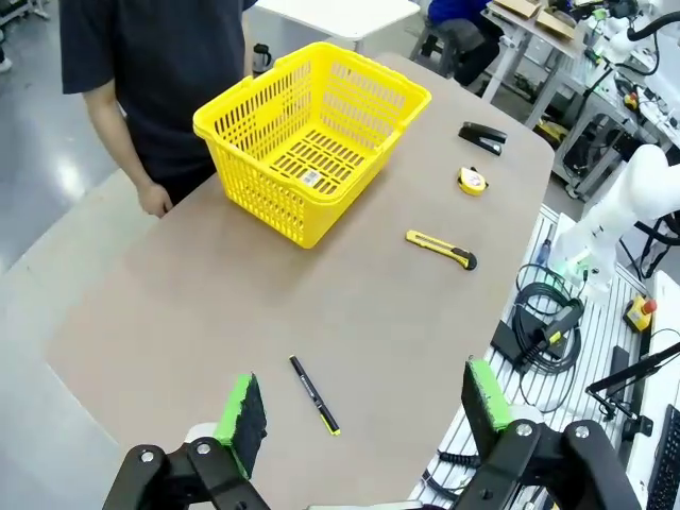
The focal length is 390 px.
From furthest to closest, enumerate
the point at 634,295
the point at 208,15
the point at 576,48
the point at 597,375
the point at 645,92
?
1. the point at 645,92
2. the point at 576,48
3. the point at 634,295
4. the point at 597,375
5. the point at 208,15

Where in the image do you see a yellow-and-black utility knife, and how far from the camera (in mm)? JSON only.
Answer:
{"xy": [441, 250], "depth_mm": 698}

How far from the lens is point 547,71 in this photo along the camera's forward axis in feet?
9.936

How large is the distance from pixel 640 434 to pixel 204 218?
107.9 cm

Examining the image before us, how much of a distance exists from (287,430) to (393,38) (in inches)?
122.52

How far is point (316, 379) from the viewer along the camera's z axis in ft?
1.806

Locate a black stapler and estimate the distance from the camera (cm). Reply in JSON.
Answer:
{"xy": [482, 137], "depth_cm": 88.2}

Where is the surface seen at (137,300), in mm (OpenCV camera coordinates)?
(-321, 67, 558)

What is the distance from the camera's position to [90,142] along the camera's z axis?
5.986 ft

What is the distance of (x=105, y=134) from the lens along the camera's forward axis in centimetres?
66.1

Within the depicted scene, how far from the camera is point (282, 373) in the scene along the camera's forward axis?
547 millimetres

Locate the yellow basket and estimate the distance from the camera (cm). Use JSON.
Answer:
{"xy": [311, 137], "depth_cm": 79.3}

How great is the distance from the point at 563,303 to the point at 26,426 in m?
1.937

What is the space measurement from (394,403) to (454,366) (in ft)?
0.400

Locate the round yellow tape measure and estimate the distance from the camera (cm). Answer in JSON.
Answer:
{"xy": [472, 182], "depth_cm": 79.3}

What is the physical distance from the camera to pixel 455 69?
238.1 centimetres

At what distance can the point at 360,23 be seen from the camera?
1158 mm

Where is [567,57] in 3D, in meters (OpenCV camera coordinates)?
(1.378, -1.202, 1.797)

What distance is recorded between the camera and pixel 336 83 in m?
0.715

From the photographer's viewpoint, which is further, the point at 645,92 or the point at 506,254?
the point at 645,92

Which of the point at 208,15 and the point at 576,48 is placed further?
the point at 576,48
